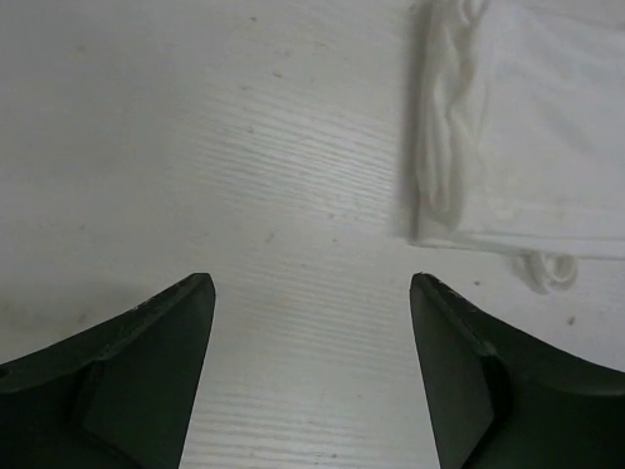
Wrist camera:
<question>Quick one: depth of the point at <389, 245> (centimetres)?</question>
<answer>about 22.8 cm</answer>
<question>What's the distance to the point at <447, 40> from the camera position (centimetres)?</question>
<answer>about 23.2 cm</answer>
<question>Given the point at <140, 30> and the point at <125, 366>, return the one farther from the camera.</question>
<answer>the point at <140, 30></answer>
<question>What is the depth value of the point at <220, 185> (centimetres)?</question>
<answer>about 20.0 cm</answer>
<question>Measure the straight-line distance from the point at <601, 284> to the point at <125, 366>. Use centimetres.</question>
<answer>about 27.8 cm</answer>
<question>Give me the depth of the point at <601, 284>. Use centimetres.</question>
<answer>about 27.9 cm</answer>
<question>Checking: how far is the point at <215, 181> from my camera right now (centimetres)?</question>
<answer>about 19.9 cm</answer>
